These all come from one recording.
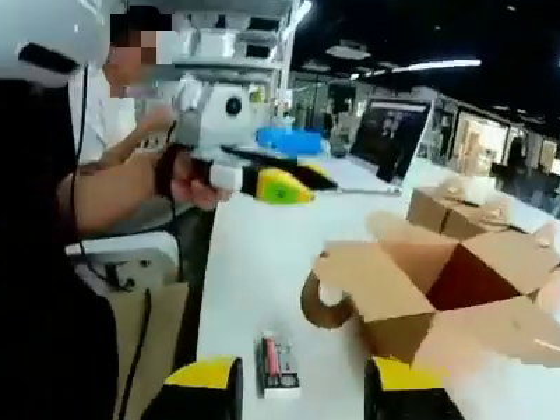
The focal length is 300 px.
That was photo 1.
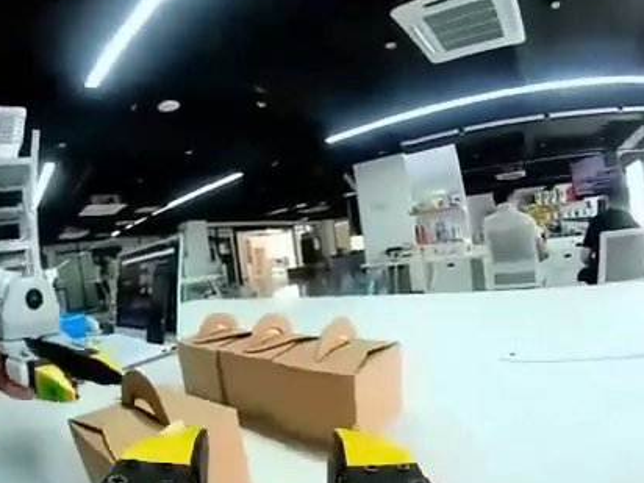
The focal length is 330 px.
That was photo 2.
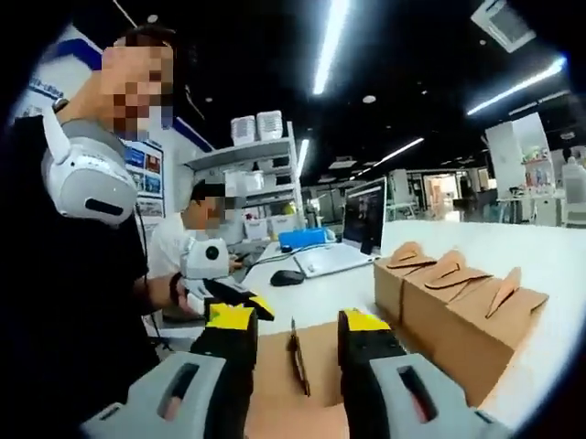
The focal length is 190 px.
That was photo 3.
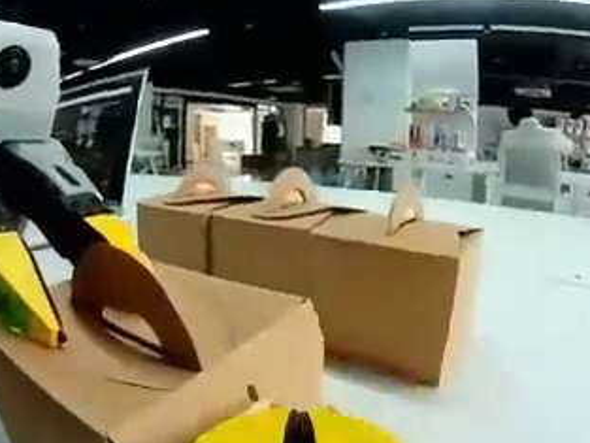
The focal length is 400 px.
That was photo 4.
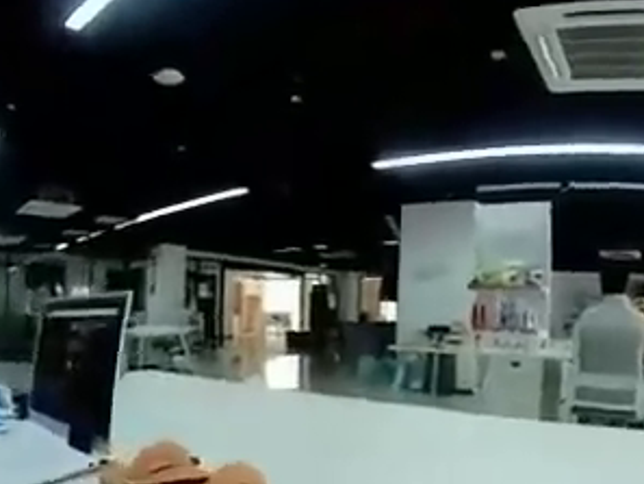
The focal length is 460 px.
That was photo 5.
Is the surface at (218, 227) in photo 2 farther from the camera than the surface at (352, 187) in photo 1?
Yes.
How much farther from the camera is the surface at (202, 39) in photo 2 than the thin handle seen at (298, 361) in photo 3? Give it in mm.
1978mm.
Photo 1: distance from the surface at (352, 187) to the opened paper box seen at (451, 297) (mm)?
473mm.
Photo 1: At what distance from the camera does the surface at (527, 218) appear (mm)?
693mm.
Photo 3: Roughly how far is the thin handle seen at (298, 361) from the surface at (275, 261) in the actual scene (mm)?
730mm.
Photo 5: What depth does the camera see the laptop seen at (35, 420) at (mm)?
726mm.
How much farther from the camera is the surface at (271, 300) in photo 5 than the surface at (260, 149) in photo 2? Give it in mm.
802mm.
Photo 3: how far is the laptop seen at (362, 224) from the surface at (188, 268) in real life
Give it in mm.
606mm.
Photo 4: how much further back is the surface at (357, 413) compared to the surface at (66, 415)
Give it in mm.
114mm.
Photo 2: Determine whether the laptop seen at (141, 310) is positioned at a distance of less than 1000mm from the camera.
Yes.
